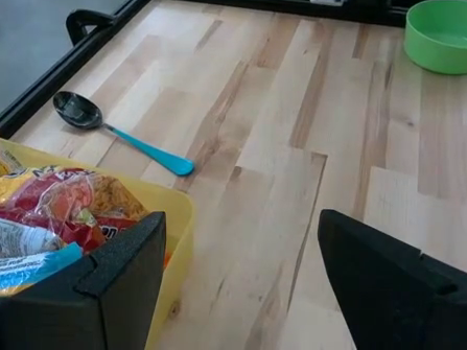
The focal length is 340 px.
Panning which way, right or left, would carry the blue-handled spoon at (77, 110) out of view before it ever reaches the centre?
right
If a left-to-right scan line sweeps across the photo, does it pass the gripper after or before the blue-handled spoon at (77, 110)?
after
